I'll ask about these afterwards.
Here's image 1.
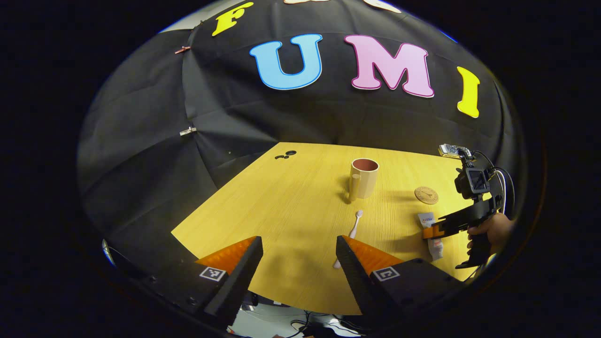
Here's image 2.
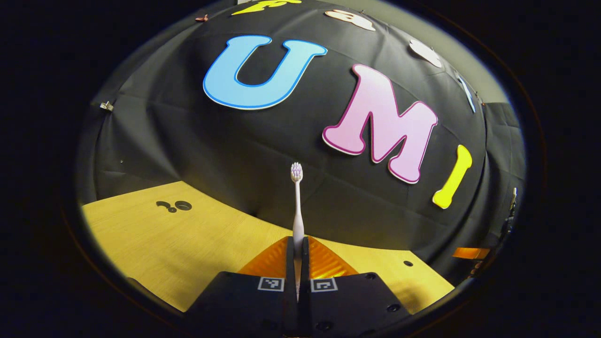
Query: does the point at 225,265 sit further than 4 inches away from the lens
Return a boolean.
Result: True
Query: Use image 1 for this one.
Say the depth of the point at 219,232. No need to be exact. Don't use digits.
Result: Thirteen inches
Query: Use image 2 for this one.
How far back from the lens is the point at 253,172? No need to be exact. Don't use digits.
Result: Sixteen inches
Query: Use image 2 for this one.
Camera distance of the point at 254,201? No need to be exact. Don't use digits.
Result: Seventeen inches
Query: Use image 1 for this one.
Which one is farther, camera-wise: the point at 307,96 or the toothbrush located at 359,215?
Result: The point at 307,96
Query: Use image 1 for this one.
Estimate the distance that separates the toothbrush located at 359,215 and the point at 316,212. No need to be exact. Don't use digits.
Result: Four inches
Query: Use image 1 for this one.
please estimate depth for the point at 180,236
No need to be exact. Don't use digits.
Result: Twelve inches
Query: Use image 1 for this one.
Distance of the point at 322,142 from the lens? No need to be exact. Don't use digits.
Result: Thirty inches
